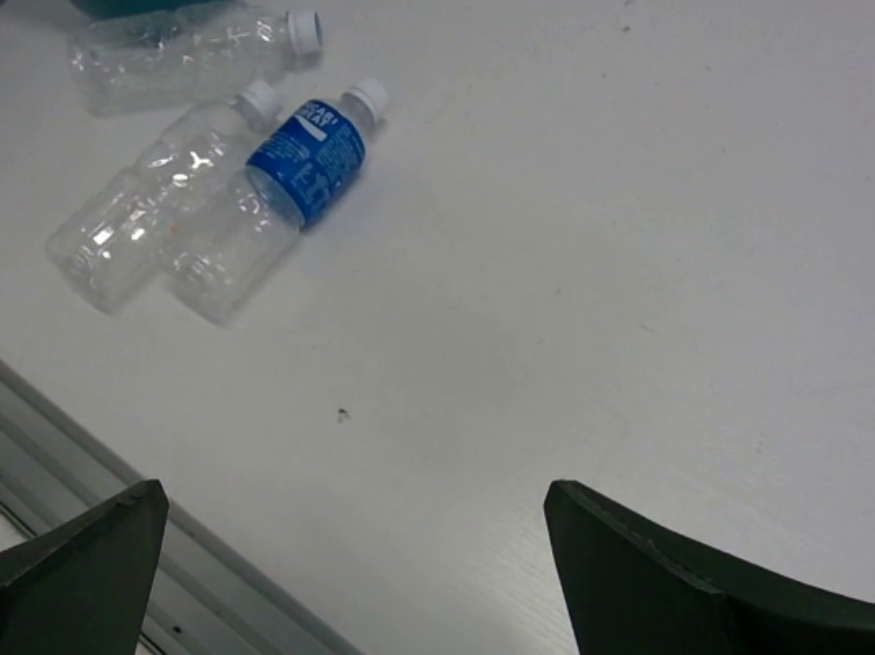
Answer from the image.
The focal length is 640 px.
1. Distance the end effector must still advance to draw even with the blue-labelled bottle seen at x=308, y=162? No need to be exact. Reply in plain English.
Something like 13 inches.
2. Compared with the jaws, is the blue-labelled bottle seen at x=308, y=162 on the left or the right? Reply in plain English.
Left, that's it.
